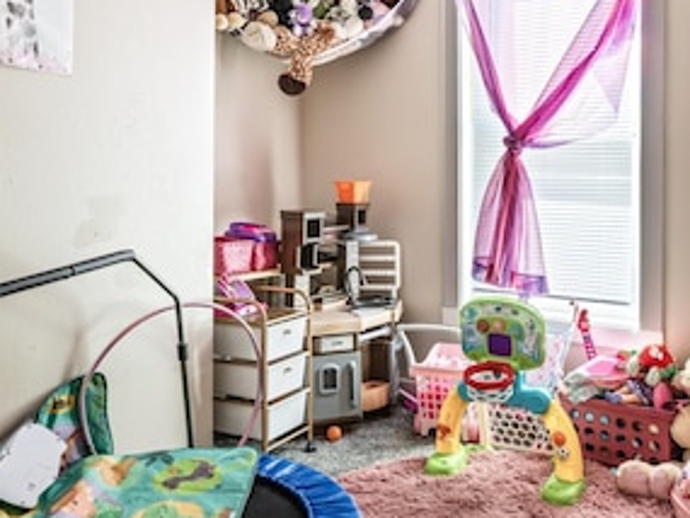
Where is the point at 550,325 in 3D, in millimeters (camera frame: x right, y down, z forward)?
(964, 294, 3246)

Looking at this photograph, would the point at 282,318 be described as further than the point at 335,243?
No

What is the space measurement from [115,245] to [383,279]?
1.50 m

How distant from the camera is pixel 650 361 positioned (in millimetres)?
2765

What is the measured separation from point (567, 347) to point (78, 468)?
2047 millimetres

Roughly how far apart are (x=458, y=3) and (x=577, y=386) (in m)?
1.84

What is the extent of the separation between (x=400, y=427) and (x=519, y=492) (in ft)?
2.53

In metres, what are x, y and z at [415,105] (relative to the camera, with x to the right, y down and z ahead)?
(0.36, -0.80, 3.43)

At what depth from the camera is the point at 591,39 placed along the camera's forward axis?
2.93 m

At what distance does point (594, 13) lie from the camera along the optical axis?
2922 mm

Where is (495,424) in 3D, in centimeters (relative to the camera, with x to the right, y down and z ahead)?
(64, 68, 298)

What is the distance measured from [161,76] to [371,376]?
191 cm

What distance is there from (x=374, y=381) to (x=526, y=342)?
1.15 meters

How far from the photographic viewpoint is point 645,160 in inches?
114

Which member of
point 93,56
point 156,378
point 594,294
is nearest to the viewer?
point 93,56

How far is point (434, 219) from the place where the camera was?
3453 mm

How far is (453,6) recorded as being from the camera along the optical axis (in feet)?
10.8

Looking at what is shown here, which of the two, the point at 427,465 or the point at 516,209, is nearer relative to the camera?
the point at 427,465

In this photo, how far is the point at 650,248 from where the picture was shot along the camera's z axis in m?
2.93

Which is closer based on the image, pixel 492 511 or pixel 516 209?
pixel 492 511

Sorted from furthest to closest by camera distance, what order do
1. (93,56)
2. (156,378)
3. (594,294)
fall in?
(594,294) → (156,378) → (93,56)

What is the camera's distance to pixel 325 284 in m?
3.45

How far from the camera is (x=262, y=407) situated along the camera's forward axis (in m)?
2.72
